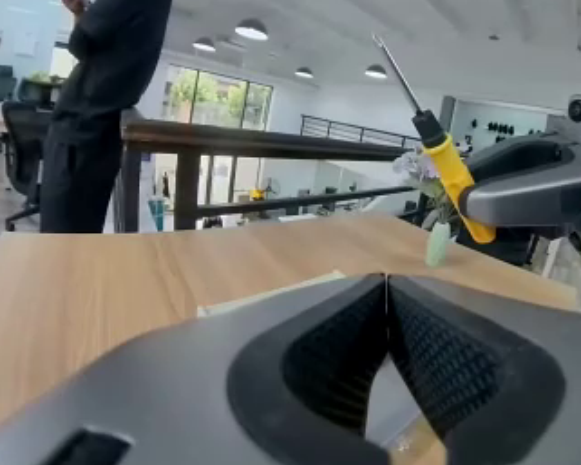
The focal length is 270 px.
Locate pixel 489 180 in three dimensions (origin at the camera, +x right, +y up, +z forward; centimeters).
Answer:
(12.2, 2.6, 13.8)

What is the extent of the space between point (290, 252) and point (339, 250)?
13.5cm

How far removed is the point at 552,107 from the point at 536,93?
0.437 metres

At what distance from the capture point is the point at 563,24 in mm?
1971

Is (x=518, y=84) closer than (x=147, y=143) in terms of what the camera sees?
No

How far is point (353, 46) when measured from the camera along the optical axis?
17.616ft

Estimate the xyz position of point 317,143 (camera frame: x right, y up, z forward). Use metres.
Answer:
(0.083, 0.296, 0.904)

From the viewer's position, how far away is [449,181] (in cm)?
14.4

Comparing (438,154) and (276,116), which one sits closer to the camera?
(438,154)

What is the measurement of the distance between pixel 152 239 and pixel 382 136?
581.8 centimetres

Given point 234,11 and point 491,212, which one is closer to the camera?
point 491,212

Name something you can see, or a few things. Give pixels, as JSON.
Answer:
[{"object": "person", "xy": [100, 98]}, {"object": "screwdriver", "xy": [438, 163]}]

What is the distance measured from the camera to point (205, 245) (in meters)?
0.713

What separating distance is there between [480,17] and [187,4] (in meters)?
6.276

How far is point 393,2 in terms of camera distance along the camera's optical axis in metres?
3.411

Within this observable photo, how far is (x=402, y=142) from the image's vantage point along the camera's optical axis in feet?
17.597

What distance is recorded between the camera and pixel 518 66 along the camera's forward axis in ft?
10.680

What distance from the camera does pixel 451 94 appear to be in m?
4.489
